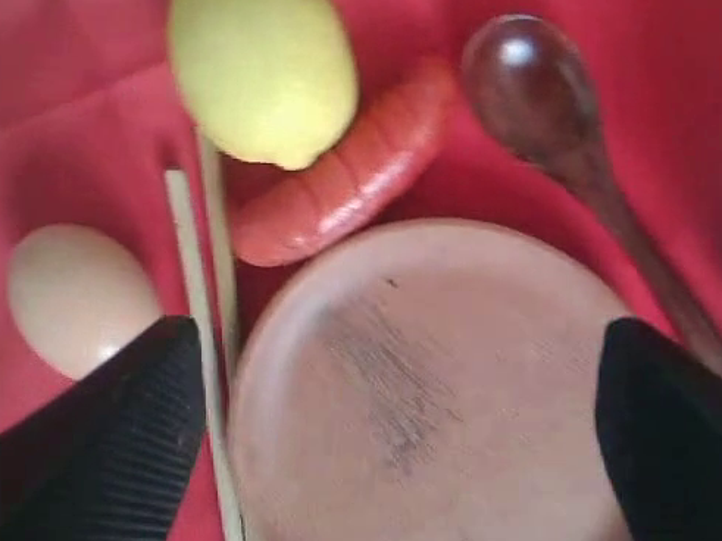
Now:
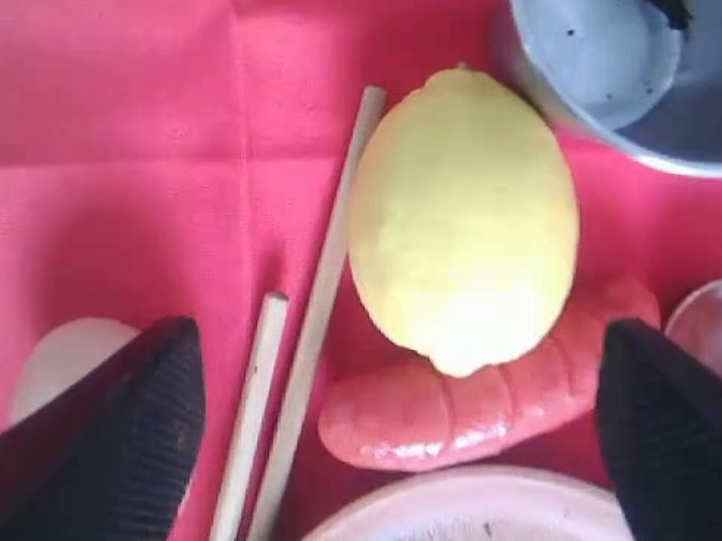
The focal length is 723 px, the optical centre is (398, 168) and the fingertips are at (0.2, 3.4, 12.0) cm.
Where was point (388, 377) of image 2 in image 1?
[268, 194]
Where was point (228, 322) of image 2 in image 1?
[147, 199]
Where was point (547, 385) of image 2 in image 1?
[373, 154]
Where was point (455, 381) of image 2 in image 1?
[310, 178]
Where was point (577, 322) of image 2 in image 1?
[386, 102]
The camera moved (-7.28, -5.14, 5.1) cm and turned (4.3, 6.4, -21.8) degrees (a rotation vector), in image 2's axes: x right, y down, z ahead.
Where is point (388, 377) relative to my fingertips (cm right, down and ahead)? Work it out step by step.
In image 1: (268, 194)
Lens distortion: small
Corrected for the turn = (268, 194) rotated by (-4.3, -6.4, 21.8) degrees = (173, 181)
Parallax in x = 173 - 388 = -215 px
Pixels from centre = 173 - 398 = -225 px
Depth = (focal length * move right - pixels from centre * move ahead) / parallax = (723 * (-7.28) - (-225) * 5.1) / (-215) = (-5263.44 - (-1147.5)) / (-215) = -4115.94 / (-215) = 19.1 cm
Right of the camera = (x - centre x) * depth / focal length = (388 - 398) * 19.1 / 723 = -0.3 cm
Down from the camera = (y - centre y) * depth / focal length = (377 - 168) * 19.1 / 723 = 5.5 cm
Offset = (right, down, depth) - fingertips = (-0.3, 5.5, 19.1) - (0.2, 3.4, 12.0) = (-0.5, 2.1, 7.1) cm
Between the fingers? no
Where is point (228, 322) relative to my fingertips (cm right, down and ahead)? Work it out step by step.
In image 1: (147, 199)
Lens distortion: small
Corrected for the turn = (147, 199) rotated by (-4.3, -6.4, 21.8) degrees = (50, 139)
Parallax in y = 139 - 322 = -183 px
Pixels from centre = 139 - 168 = -29 px
Depth = (focal length * move down - pixels from centre * move ahead) / parallax = (723 * (-5.14) - (-29) * 5.1) / (-183) = (-3716.22 - (-147.9)) / (-183) = -3568.32 / (-183) = 19.5 cm
Right of the camera = (x - centre x) * depth / focal length = (228 - 398) * 19.5 / 723 = -4.6 cm
Down from the camera = (y - centre y) * depth / focal length = (322 - 168) * 19.5 / 723 = 4.2 cm
Offset = (right, down, depth) - fingertips = (-4.6, 4.2, 19.5) - (0.2, 3.4, 12.0) = (-4.8, 0.8, 7.5) cm
Between the fingers? no
